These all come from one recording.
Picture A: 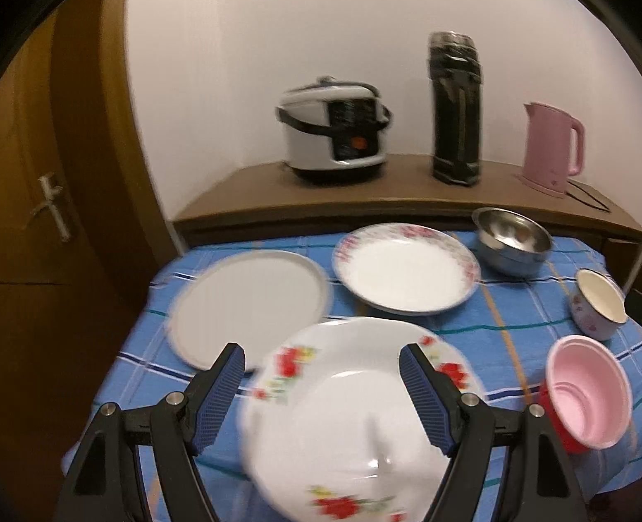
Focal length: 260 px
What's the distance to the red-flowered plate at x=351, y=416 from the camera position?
16.8 centimetres
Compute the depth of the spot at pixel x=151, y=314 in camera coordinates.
29.1 centimetres
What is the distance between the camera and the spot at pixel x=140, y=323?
27.8 centimetres
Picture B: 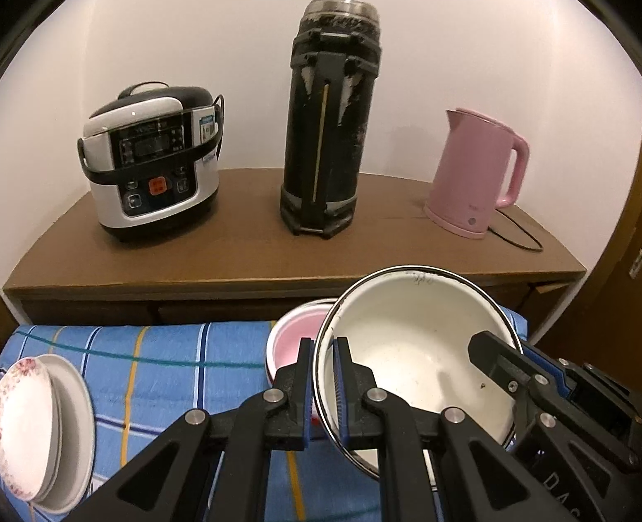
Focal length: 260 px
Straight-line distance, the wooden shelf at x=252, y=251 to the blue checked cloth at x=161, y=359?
16.8 centimetres
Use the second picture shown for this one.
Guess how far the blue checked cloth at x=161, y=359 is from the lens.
21.4 centimetres
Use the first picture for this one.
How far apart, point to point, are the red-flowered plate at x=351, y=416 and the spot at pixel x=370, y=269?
18.5 centimetres
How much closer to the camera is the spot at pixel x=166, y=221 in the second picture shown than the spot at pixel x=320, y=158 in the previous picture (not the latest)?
15.1 centimetres
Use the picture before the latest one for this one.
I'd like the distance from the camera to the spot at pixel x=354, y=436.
15.5 centimetres
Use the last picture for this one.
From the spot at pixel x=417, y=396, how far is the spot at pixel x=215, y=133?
36.6 centimetres
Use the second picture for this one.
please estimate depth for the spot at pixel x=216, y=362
22.6 centimetres
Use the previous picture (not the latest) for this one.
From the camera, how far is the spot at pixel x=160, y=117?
38.6 centimetres
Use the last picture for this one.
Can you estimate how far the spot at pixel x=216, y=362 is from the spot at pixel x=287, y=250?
15.9 centimetres
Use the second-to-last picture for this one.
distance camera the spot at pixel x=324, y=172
45.7 centimetres
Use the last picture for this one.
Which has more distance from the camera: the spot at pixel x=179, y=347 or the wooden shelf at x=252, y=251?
The wooden shelf at x=252, y=251
